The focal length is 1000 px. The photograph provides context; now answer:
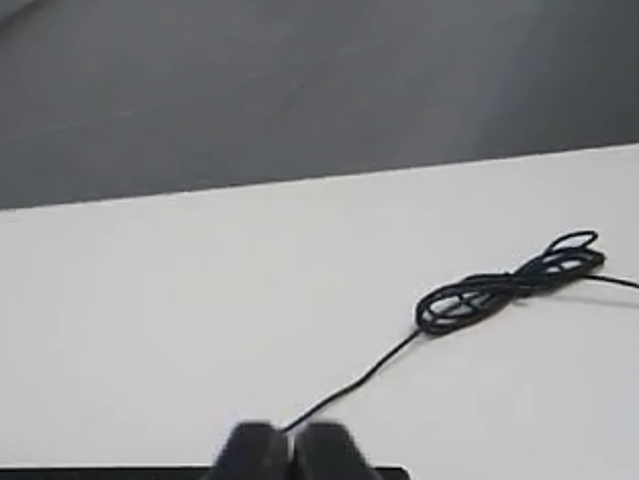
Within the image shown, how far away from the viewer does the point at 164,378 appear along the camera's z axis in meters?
0.56

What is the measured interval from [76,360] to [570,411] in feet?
0.92

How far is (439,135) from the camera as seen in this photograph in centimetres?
119.0

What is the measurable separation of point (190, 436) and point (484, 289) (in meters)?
0.18

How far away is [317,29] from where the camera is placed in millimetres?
1128

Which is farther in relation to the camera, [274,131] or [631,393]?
[274,131]

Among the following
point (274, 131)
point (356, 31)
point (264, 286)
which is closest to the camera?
point (264, 286)

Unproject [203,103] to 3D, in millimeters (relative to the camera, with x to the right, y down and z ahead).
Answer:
(-138, -162, 1188)

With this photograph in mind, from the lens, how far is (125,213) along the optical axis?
2.352ft

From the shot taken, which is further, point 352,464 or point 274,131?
point 274,131

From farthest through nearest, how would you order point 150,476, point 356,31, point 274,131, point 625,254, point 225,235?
point 274,131 > point 356,31 > point 225,235 > point 625,254 > point 150,476

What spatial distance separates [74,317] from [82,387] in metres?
0.07

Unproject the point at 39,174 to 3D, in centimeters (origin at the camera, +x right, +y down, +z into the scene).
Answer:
(-35.1, -8.2, 125.3)

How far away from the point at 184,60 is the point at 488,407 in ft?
2.50

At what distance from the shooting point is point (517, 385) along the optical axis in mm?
502

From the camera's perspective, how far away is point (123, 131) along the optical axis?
3.979 feet

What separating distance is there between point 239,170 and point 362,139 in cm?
15.6

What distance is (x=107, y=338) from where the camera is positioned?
0.60 m

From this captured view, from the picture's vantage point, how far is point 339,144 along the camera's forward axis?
1.21 m

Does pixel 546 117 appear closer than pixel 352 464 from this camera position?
No

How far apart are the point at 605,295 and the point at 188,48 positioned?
717 millimetres

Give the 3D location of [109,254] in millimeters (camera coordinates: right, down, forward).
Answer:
(-143, 10, 676)

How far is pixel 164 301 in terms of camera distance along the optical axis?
616 millimetres
